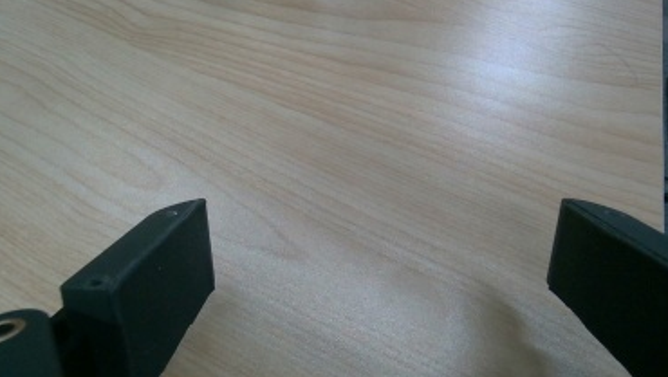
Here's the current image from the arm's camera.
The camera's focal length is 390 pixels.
> What's the 3D distance pixel (535, 365) to pixel (219, 361)? (in cm)
I'd say 7.9 centimetres.
> Let me know the depth of pixel (219, 361). (in cm)
Its depth is about 9.5 centimetres.
> From the camera, how far is pixel (410, 80)? (in cm)
Estimated at 15.5 centimetres.
> Which of pixel (535, 365) and pixel (640, 109) is at the greater distance from the camera?
Pixel (640, 109) is farther.
> Which lies at a shorter distance from the camera: pixel (143, 352) or pixel (542, 235)?
Pixel (143, 352) is nearer the lens.
> What's the depth to pixel (278, 2)? (in cm)
It's roughly 17.9 centimetres from the lens.
> How far is it from pixel (278, 2) over to pixel (143, 352)? (in cm)
Roughly 16.0 centimetres.
